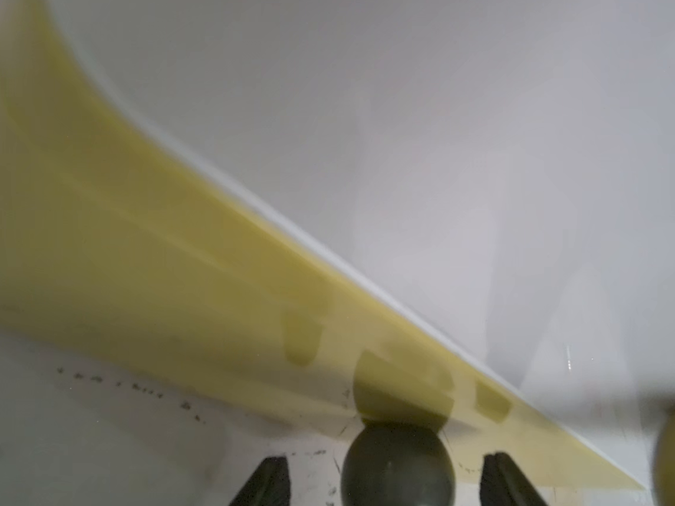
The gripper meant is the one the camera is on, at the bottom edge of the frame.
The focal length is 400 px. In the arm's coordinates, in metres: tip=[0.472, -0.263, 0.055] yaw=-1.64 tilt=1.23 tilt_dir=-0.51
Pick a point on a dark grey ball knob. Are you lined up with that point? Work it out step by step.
Dark grey ball knob: pixel (400, 490)
Where the gripper would land, going straight down: (386, 477)
Gap right in the image ≈ -0.004 m
Gap up in the image ≈ -0.002 m
Image right, in the arm's axes = (cos(yaw), sin(yaw)) = (cos(-1.64), sin(-1.64)) = (-0.069, -0.998)
Image up, in the arm's axes = (-sin(yaw), cos(yaw)) = (0.998, -0.069)
Move = gap right · image right + gap up · image up = -0.004 · (-0.069, -0.998) + (-0.002) · (0.998, -0.069) = (-0.002, 0.004) m
Goal = tip + move = (0.472, -0.263) + (-0.002, 0.004) = (0.470, -0.259) m
Distance to move = √((-0.002)² + 0.004²) = 0.004 m
Lined up (within 0.02 m)? 0.004 < 0.02, so yes
